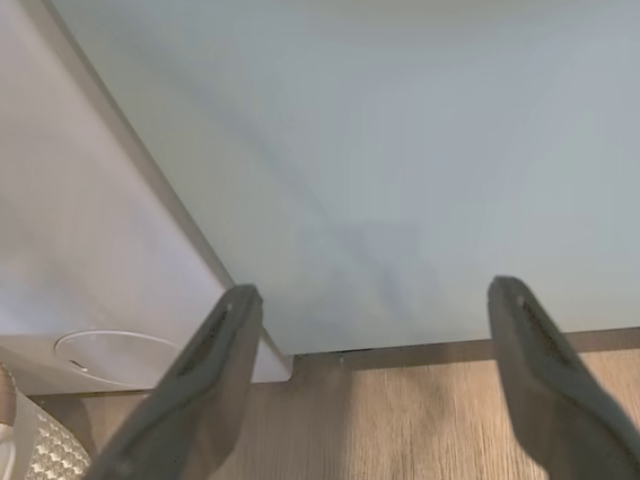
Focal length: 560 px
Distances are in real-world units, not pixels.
The point at (537, 392) lies at a distance from the point at (607, 73) of about 17.3 cm.
The estimated depth of the point at (537, 392) from the camera is 7.7 cm.
The distance from the camera to the point at (279, 382) is 50.0 cm.
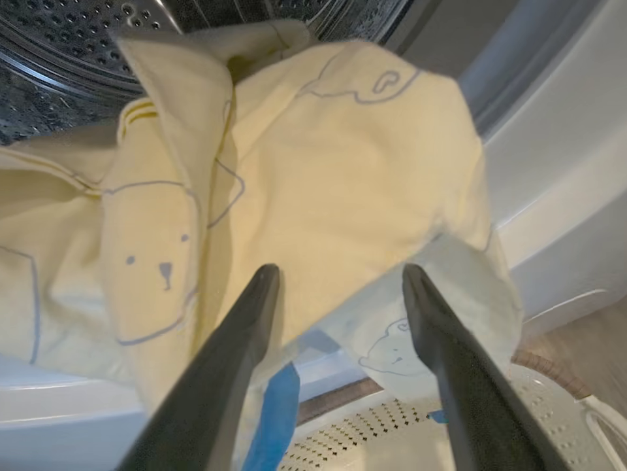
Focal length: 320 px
The point at (46, 203) lies at a distance from the point at (42, 390) of about 10.8 cm.
The estimated depth of the point at (598, 67) from the camera is 9.5 cm.
The distance from the camera to the point at (7, 401) is 17.1 cm.
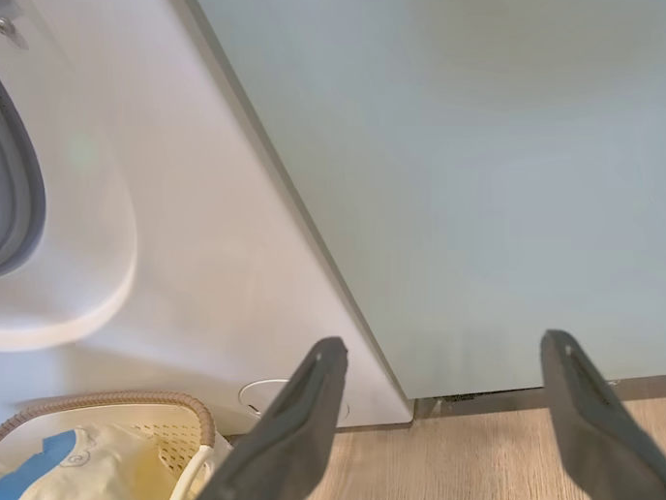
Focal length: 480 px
The point at (408, 126) lies at a distance from the point at (71, 477) of about 35.8 cm.
The estimated depth of the point at (257, 471) from the camera is 7.3 cm.
The distance from the camera to the point at (71, 477) is 38.5 cm.
